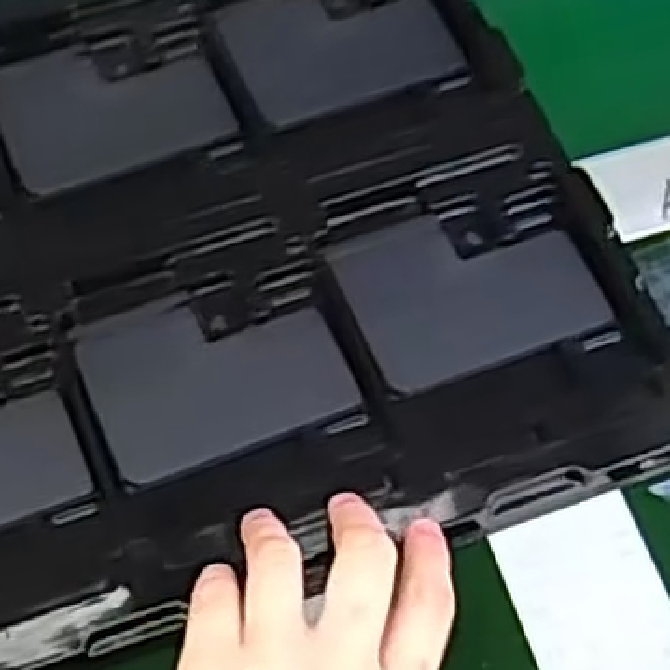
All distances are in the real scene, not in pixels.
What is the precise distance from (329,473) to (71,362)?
102mm

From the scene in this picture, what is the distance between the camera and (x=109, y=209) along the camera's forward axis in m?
0.465

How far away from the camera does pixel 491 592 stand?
0.416 metres

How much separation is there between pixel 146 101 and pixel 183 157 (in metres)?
0.034

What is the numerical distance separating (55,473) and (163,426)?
0.041 metres

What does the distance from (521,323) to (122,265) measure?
0.151 m

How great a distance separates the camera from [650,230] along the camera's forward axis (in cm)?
49.7

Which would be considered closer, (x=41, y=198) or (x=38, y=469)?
(x=38, y=469)

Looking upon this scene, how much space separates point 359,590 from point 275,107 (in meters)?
0.227

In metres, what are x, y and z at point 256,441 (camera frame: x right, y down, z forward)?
(-0.028, 0.038, 0.423)

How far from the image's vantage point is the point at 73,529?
0.400 m

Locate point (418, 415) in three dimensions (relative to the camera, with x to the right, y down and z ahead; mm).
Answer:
(30, 29, 431)

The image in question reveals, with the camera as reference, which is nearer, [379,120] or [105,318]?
[105,318]

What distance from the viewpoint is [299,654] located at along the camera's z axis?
0.323 m

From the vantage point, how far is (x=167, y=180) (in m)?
0.475

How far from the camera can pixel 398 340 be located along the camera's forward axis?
445 millimetres

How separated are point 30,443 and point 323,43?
21.7 centimetres

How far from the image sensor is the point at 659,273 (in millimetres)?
485

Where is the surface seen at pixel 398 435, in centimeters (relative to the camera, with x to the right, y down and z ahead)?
(2.2, 3.6, 42.4)

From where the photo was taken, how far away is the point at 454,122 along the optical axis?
0.496 metres

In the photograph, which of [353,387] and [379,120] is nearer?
[353,387]
